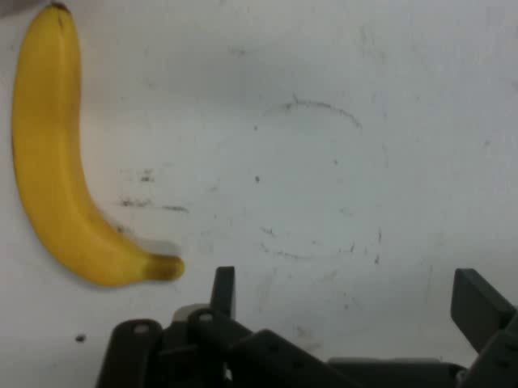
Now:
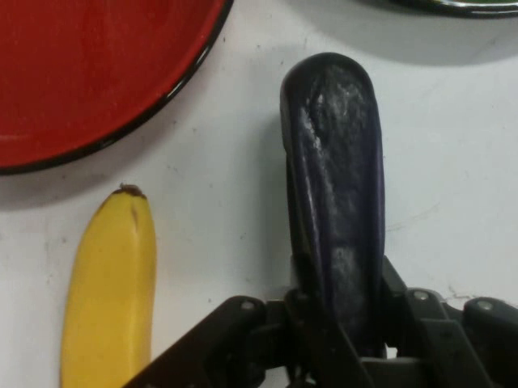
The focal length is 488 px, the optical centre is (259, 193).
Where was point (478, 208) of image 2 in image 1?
[308, 33]
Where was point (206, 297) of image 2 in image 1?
[111, 91]
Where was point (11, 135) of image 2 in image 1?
out of view
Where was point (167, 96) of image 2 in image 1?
out of view
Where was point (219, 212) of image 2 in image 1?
[120, 27]
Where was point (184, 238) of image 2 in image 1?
[94, 45]
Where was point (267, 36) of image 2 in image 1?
out of view
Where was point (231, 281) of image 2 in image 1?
[129, 80]
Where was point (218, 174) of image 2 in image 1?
out of view
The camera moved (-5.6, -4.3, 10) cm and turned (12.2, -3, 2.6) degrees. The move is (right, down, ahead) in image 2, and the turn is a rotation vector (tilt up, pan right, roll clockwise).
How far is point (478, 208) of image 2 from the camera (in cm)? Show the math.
Same point in image 1: (308, 33)
Lens distortion: small
With the camera's turn undone = (308, 33) rotated by (-12.2, 3, -2.6) degrees = (326, 139)
Parallax in x = 326 − 478 = -152 px
Pixels from centre = 326 − 259 = 67 px
Depth = (focal length × move right − pixels from centre × move ahead) ÷ parallax = (488 × (-5.6) − 67 × 10) ÷ (-152) = (-2732.8 − 670) ÷ (-152) = -3402.8 ÷ (-152) = 22.4 cm
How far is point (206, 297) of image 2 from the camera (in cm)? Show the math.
Same point in image 1: (111, 91)
Lens distortion: small
With the camera's turn undone = (111, 91) rotated by (-12.2, 3, -2.6) degrees = (139, 203)
Parallax in y = 203 − 297 = -94 px
Pixels from centre = 203 − 193 = 10 px
Depth = (focal length × move down − pixels from centre × move ahead) ÷ parallax = (488 × (-4.3) − 10 × 10) ÷ (-94) = (-2098.4 − 100) ÷ (-94) = -2198.4 ÷ (-94) = 23.4 cm
